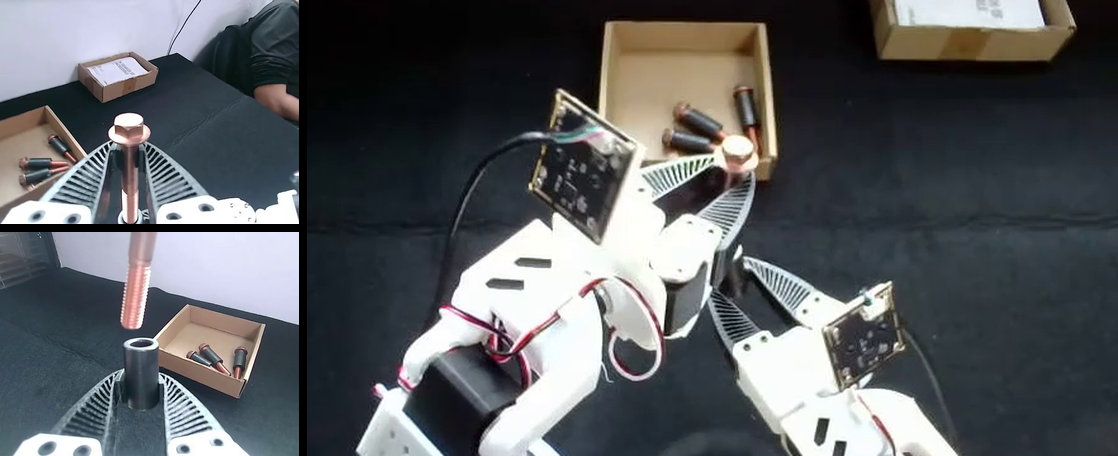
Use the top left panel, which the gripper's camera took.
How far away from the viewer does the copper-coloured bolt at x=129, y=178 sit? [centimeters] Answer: I'd estimate 13 cm.
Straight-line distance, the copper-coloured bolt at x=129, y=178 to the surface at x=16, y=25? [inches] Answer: 21 in
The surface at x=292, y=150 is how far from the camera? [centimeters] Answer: Around 57 cm.
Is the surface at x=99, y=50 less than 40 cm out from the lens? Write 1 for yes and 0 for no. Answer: 0
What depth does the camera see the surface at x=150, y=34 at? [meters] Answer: Roughly 0.78 m.
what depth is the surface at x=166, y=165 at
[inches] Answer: About 4 in.
